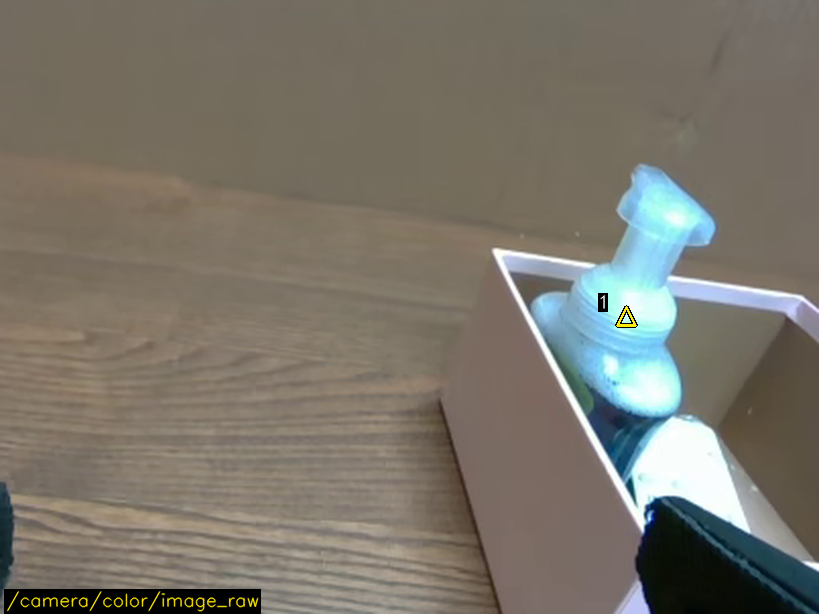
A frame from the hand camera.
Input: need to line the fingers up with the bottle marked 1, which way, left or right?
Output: Pretty sure it's right.
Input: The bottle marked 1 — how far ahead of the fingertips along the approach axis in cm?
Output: 16.5cm from the fingertips.
